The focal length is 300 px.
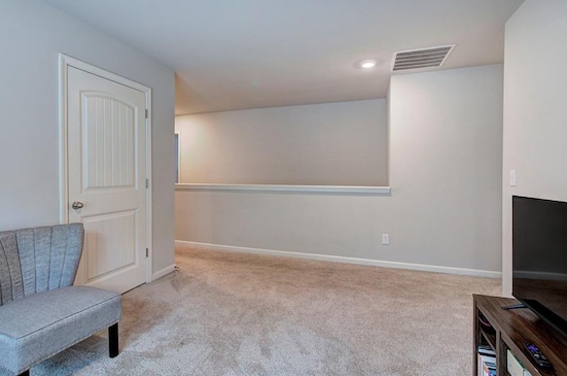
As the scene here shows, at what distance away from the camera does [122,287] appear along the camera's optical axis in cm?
269

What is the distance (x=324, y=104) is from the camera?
4.88 metres

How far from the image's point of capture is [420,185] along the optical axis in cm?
348

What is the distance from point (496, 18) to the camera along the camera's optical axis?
2185 mm

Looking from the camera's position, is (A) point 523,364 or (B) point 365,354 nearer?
(A) point 523,364

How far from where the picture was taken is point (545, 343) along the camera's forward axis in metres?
1.21

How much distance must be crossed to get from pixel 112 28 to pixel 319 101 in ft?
10.2

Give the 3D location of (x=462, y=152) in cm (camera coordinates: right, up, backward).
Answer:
(192, 38, -329)

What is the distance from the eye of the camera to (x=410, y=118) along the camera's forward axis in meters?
3.43

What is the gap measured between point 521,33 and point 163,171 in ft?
10.5

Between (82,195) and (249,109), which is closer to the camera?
(82,195)

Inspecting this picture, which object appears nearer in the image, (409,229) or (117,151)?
(117,151)

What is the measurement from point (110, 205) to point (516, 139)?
3149mm

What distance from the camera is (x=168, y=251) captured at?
3.27m

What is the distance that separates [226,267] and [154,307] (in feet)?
3.90

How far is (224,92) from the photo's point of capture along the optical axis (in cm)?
410

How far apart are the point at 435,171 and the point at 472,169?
13.8 inches

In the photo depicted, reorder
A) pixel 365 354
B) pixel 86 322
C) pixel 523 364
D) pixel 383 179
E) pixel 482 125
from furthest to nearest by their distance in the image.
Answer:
pixel 383 179, pixel 482 125, pixel 365 354, pixel 86 322, pixel 523 364

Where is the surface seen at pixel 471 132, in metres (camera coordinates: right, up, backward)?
(2.00, 0.60, -3.25)

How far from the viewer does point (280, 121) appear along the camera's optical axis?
16.8 ft

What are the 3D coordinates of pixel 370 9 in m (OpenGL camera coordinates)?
(0.60, 1.24, -2.07)

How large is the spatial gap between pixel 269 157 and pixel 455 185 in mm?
2914

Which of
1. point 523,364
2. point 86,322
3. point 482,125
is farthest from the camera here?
point 482,125
